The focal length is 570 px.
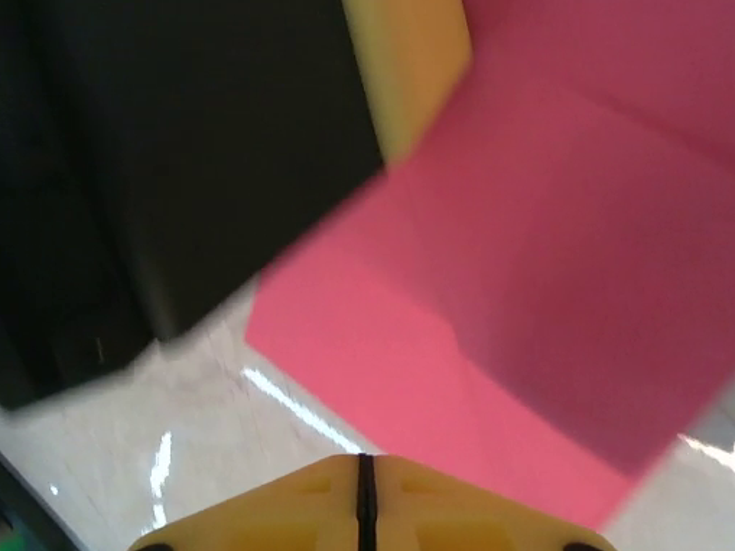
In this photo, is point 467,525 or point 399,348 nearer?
point 467,525

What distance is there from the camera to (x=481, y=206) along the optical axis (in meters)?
0.106

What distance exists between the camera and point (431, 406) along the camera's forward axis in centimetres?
12.6

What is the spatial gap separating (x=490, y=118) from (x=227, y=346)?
0.322 feet

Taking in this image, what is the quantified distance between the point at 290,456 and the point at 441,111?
103 millimetres

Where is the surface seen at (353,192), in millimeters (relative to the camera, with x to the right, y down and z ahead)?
(-2, -10, 70)

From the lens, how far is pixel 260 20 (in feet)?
0.199

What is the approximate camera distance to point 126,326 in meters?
0.067

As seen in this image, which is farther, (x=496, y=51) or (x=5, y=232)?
(x=496, y=51)

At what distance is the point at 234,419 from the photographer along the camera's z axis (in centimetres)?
16.8

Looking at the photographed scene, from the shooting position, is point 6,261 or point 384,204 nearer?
point 6,261

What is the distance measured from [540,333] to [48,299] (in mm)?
82

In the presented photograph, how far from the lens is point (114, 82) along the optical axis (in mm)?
55

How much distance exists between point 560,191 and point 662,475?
0.054 metres

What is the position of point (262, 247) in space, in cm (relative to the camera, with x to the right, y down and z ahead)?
(-1.2, -0.3, 6.6)

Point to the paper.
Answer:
[597, 254]

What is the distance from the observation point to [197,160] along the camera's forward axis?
2.36 inches

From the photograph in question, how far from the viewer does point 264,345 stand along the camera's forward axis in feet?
0.496
